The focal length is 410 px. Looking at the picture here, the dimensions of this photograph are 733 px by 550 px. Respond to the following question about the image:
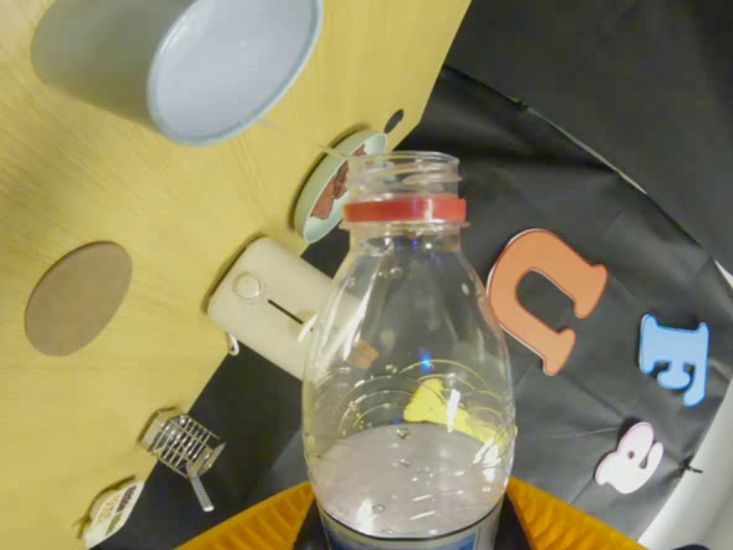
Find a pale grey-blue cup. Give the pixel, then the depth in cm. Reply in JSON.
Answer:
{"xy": [184, 45], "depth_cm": 10.1}

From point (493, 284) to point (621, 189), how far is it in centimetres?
56.7

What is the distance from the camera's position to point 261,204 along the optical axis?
470 mm

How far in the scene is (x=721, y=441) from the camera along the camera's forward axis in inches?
43.58

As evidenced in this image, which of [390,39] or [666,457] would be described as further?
[666,457]

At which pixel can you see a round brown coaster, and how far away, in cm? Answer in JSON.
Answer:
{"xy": [79, 298], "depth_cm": 25.0}

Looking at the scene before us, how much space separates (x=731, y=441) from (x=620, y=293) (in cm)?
124.1

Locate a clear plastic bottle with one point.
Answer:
(406, 375)

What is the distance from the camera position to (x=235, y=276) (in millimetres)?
459

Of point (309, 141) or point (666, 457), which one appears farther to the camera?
point (666, 457)

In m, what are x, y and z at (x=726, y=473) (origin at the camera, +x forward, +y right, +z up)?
(1.114, 1.680, -1.027)

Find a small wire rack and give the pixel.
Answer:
(183, 446)

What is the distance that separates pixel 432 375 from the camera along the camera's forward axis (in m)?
0.092

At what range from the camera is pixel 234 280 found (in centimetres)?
45.7

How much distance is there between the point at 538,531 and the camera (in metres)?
0.083

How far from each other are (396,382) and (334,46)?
384mm

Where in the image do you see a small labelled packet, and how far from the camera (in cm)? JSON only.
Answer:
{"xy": [112, 509], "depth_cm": 43.1}

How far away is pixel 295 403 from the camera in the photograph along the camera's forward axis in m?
0.742

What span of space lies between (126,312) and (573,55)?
1.047m

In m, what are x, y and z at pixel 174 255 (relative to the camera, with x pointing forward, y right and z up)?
(0.357, -0.182, 0.025)

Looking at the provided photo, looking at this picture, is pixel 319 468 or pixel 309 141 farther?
pixel 309 141

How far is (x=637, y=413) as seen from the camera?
0.937 metres
